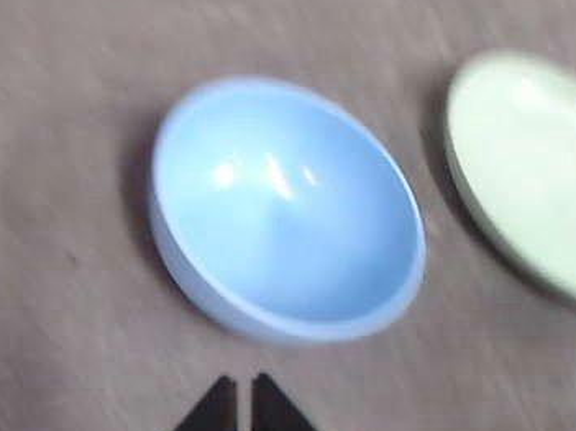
**Is the green plate @ [568, 181] located more distant from the camera compared to the point at [212, 141]?
[a] No
[b] Yes**
b

**Is the blue bowl @ [286, 208] located more distant from the camera compared to the point at [525, 92]?
[a] No
[b] Yes**
a

**Is the point at [476, 89] located more distant from the camera compared to the point at [304, 394]?
[a] No
[b] Yes**
b

